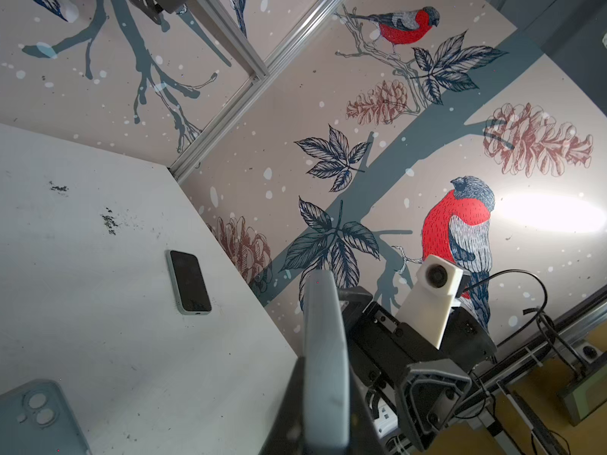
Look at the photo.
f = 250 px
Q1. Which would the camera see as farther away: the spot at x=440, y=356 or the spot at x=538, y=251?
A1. Of the spot at x=440, y=356 and the spot at x=538, y=251, the more distant from the viewpoint is the spot at x=538, y=251.

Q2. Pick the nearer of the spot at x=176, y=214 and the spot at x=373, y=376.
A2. In the depth comparison of the spot at x=176, y=214 and the spot at x=373, y=376, the closer one is the spot at x=373, y=376.

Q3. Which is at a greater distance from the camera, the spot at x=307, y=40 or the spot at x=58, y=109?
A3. Seen from the camera, of the spot at x=307, y=40 and the spot at x=58, y=109 the further one is the spot at x=307, y=40.

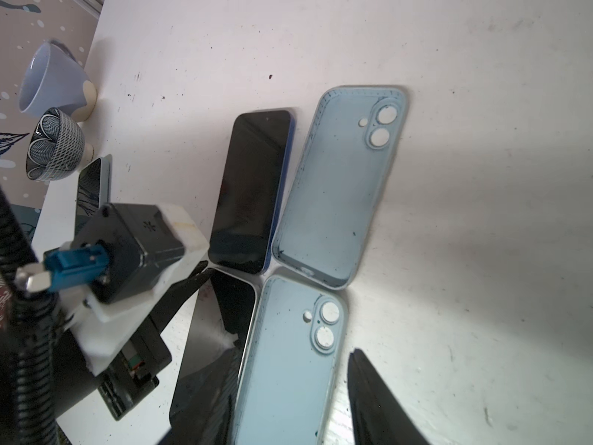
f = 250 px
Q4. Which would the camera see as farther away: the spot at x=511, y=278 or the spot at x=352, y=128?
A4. Of the spot at x=511, y=278 and the spot at x=352, y=128, the more distant from the viewpoint is the spot at x=352, y=128.

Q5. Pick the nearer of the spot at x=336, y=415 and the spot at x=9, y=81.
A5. In the depth comparison of the spot at x=336, y=415 and the spot at x=9, y=81, the closer one is the spot at x=336, y=415.

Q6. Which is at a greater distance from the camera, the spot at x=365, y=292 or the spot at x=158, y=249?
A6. Seen from the camera, of the spot at x=365, y=292 and the spot at x=158, y=249 the further one is the spot at x=365, y=292.

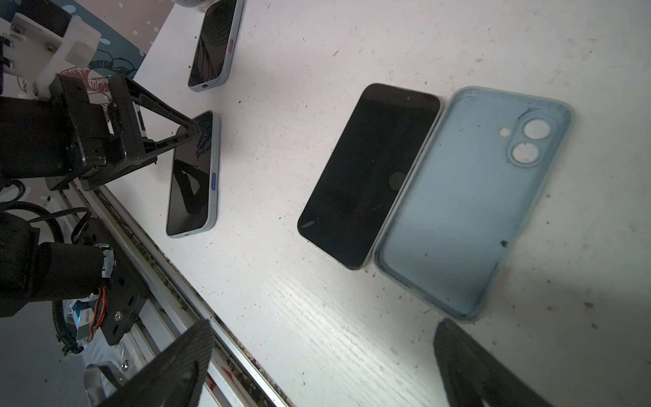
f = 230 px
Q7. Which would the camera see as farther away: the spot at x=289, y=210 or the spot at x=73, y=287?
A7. Of the spot at x=289, y=210 and the spot at x=73, y=287, the more distant from the viewpoint is the spot at x=73, y=287.

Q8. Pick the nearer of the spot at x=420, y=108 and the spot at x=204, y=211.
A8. In the depth comparison of the spot at x=420, y=108 and the spot at x=204, y=211, the closer one is the spot at x=420, y=108.

